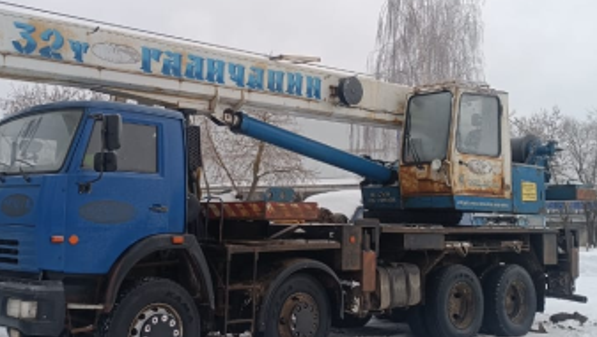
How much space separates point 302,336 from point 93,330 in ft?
8.04

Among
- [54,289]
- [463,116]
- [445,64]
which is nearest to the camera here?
[54,289]

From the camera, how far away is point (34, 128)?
7.41m

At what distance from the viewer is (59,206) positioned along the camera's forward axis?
6.68 m

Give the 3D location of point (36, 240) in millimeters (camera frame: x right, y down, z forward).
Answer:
(-2279, 623, 6667)

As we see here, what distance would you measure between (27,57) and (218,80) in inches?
88.0

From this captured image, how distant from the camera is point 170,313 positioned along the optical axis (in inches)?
286

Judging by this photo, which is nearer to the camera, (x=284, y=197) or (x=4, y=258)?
(x=4, y=258)

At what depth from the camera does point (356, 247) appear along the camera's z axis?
9.09 metres

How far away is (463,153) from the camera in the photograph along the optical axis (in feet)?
35.0

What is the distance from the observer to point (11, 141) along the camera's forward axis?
25.0 ft

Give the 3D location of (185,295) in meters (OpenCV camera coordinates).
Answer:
(-1.08, 1.20, 7.36)

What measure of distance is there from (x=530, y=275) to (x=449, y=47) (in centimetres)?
1657

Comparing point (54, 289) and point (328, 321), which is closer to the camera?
point (54, 289)

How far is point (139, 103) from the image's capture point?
8248mm

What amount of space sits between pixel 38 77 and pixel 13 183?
44.9 inches

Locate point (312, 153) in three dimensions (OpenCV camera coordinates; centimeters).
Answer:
(19, -20, 1025)

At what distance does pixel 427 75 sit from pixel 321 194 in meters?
6.81

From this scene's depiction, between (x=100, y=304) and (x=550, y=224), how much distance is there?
849 cm

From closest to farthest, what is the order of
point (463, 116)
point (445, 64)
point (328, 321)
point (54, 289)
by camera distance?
point (54, 289) < point (328, 321) < point (463, 116) < point (445, 64)

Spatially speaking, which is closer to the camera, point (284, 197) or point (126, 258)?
point (126, 258)

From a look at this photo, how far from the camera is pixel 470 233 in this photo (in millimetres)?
10754

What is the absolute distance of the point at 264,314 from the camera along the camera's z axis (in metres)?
7.98
